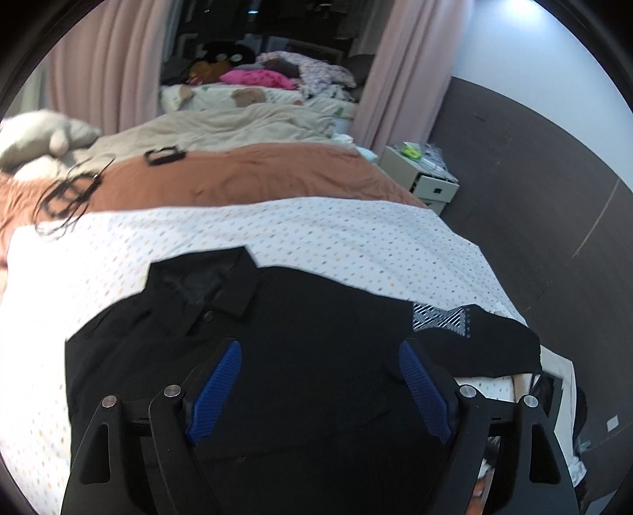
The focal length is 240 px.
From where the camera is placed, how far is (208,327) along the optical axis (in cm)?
32.8

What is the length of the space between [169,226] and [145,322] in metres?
0.238

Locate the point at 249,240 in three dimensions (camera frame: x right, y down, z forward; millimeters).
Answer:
(-143, -70, 498)

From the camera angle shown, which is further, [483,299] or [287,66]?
[287,66]

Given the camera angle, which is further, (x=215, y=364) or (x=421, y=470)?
(x=421, y=470)

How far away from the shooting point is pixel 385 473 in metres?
0.227

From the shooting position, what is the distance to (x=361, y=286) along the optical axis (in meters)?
0.485

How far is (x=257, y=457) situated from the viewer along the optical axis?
0.715 ft

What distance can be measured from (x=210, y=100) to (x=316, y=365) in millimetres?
1391

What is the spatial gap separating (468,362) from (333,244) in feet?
1.246

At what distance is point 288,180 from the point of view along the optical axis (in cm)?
59.0

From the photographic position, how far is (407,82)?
1106 millimetres

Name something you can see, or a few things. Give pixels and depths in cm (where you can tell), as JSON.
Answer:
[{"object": "black collared shirt", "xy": [317, 329], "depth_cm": 36.6}, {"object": "brown blanket", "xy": [237, 183], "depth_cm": 54.0}, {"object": "plush toy", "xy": [43, 134]}, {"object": "white bedside cabinet", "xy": [418, 177], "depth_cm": 127.8}, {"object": "white dotted bedcover", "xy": [317, 229], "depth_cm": 56.6}, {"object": "white geometric logo", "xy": [440, 318], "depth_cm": 42.5}]

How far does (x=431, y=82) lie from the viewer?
1142 millimetres

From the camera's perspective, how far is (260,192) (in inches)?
22.36

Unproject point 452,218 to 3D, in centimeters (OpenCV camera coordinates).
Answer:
(97.0, -39.3, 152.3)

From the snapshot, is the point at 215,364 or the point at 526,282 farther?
the point at 526,282

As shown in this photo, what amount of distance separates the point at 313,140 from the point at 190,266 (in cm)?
64.2
